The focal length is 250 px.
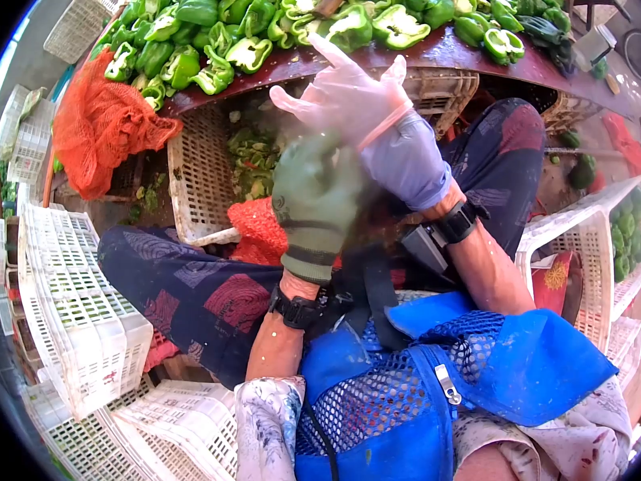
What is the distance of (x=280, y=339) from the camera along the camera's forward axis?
24.8 cm

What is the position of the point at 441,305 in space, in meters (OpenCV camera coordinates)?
(0.141, 0.079, 0.259)

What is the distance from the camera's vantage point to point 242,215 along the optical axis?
0.386 m

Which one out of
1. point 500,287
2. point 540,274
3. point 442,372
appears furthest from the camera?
point 540,274

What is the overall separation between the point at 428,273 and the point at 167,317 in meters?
0.348

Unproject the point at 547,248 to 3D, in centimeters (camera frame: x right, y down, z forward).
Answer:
(71.5, 4.1, 53.4)

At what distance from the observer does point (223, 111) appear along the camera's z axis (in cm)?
69.8

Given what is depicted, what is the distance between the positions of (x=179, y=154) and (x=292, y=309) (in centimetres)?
45.8

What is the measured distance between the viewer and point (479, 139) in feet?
0.930

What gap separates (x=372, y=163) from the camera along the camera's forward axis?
0.788 ft

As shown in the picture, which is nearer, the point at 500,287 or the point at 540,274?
the point at 500,287

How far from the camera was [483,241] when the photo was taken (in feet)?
0.759

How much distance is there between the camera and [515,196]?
248mm

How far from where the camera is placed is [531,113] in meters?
0.216

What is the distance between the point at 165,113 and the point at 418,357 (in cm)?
56.0

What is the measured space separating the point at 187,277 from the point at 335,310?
0.194m

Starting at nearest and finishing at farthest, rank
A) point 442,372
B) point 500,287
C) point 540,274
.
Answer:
point 442,372, point 500,287, point 540,274

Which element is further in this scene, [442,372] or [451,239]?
[451,239]

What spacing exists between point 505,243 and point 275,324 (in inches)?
12.33

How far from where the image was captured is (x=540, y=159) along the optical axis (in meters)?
0.231

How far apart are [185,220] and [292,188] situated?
1.174 feet

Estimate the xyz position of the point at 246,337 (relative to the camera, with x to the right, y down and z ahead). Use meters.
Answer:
(-0.101, 0.130, 0.303)
